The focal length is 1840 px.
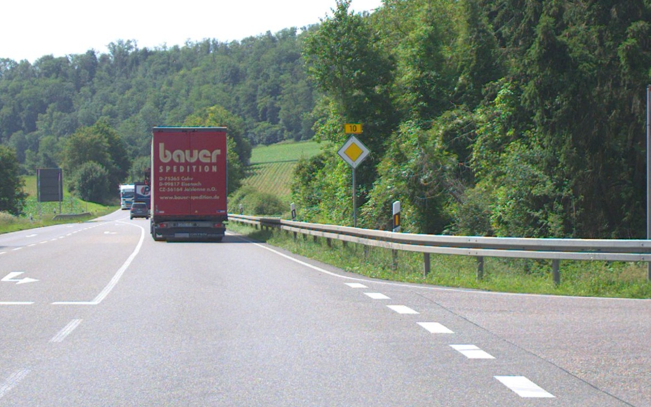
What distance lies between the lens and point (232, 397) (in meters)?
13.1

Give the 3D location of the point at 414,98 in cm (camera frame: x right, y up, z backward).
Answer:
(334, 393, -6932)

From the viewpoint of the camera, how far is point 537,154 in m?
42.4

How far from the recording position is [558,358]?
649 inches

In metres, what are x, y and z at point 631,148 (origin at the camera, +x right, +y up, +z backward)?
(7.21, 1.27, -43.57)

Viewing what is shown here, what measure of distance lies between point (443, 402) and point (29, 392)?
2961 mm

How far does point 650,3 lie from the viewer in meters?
42.0

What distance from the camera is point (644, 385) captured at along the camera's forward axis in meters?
14.3

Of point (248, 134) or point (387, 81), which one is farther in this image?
point (387, 81)

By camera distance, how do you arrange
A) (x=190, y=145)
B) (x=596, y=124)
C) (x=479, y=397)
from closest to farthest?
(x=479, y=397), (x=596, y=124), (x=190, y=145)

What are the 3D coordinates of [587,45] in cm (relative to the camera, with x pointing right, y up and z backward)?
(577, 344, -4066)

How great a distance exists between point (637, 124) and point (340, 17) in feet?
89.4

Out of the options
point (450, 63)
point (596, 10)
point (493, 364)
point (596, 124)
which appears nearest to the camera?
point (493, 364)

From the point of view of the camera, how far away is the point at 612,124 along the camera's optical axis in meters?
42.3

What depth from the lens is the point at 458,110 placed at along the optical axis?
218 feet

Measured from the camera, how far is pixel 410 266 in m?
32.2

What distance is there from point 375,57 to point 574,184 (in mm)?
26471

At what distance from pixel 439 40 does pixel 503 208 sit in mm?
19201

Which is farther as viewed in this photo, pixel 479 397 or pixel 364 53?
pixel 364 53

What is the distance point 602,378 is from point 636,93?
2713 centimetres

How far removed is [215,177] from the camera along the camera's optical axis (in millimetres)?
62522

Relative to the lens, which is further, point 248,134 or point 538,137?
point 248,134

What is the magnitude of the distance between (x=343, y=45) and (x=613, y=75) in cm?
2671
